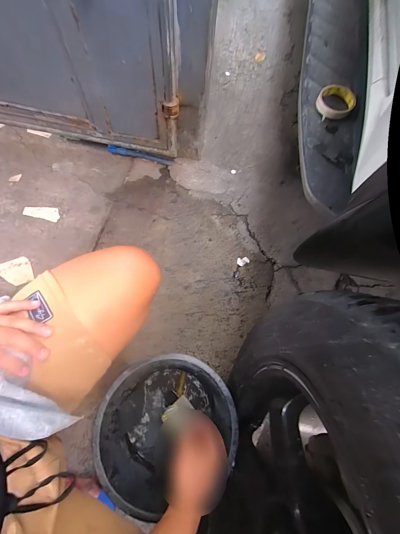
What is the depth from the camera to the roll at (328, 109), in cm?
60.5
